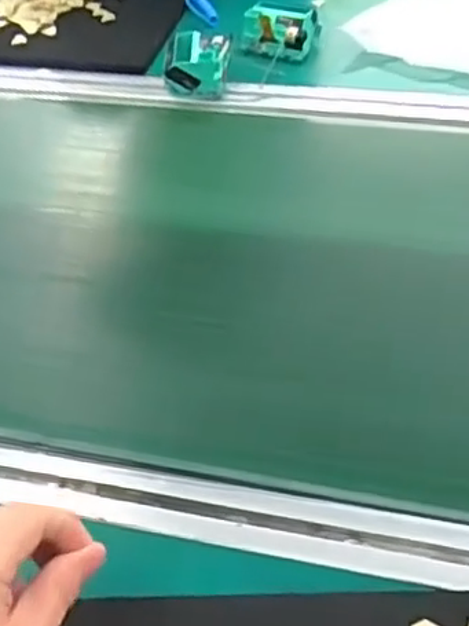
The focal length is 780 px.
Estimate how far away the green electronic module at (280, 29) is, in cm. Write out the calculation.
Endpoints: (241, 33), (319, 33)
Physical size ~ 8.1 cm
Size in the image = 319 - 241 = 78 px
Depth = focal length * physical size / size in the image = 780 * 8.1 / 78 = 81.0 cm
